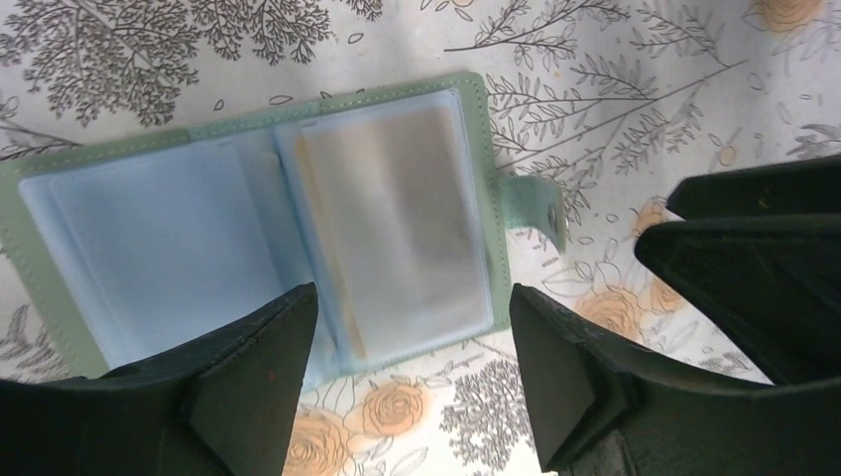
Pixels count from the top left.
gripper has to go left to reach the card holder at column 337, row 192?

yes

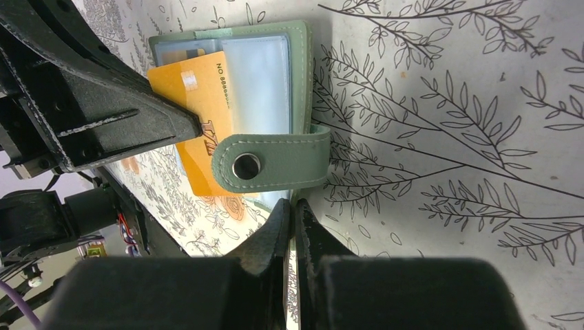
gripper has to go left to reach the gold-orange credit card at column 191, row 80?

yes

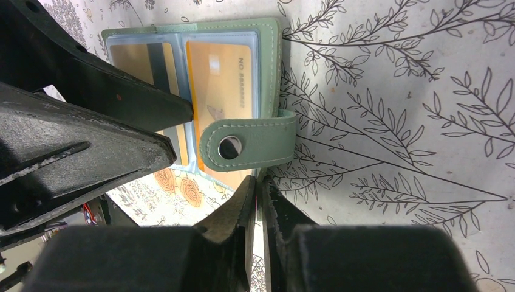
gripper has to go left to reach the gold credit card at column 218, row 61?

yes

